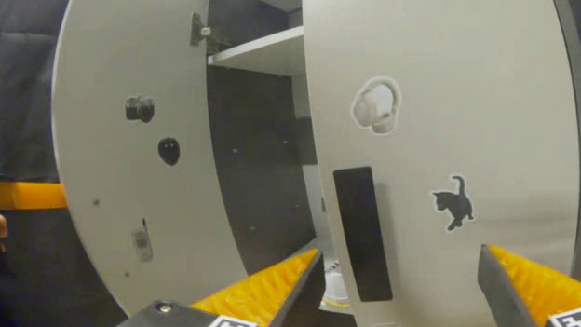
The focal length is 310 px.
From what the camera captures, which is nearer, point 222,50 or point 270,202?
point 222,50

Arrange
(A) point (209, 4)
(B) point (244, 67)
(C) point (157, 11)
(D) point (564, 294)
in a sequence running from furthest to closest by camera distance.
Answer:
(B) point (244, 67) > (A) point (209, 4) > (C) point (157, 11) > (D) point (564, 294)

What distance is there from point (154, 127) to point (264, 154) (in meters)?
0.268

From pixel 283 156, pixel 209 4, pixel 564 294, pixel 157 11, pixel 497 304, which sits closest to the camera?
pixel 564 294

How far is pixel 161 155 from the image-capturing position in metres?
0.415

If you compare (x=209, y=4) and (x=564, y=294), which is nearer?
(x=564, y=294)

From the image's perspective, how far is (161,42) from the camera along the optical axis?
40.3cm

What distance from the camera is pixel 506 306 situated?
84 mm

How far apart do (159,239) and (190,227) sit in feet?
0.203

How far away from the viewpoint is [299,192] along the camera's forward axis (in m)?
0.718

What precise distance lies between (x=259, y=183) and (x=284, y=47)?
29.7 cm

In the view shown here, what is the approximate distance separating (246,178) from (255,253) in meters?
0.165

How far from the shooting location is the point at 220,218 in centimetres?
49.8

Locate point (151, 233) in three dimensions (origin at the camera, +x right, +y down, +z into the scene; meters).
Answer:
(-0.205, 0.112, 0.385)

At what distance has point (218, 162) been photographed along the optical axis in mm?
513

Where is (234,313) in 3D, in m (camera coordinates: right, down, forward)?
(-0.027, 0.063, 0.100)

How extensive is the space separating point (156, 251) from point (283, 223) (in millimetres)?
322

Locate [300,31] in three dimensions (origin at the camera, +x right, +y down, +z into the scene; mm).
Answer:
(3, -212, 396)

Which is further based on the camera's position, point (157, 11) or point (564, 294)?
point (157, 11)

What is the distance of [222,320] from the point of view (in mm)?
89

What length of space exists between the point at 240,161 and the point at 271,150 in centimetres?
10.0

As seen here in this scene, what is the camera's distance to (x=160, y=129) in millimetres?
415

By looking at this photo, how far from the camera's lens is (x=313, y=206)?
2.464 feet
